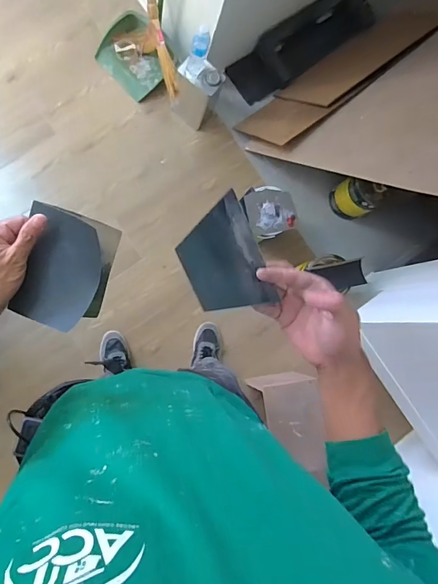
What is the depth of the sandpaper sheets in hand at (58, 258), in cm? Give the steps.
Edge pixels: (78, 213), (46, 326)
Real span ≈ 13.9 cm
Span in the image = √((78 - 46)² + (326 - 213)²) = 117 px
Focal length ≈ 380 px
Distance from the camera = focal length × real span / span in the image = 380 × 13.9 / 117 = 45.1 cm
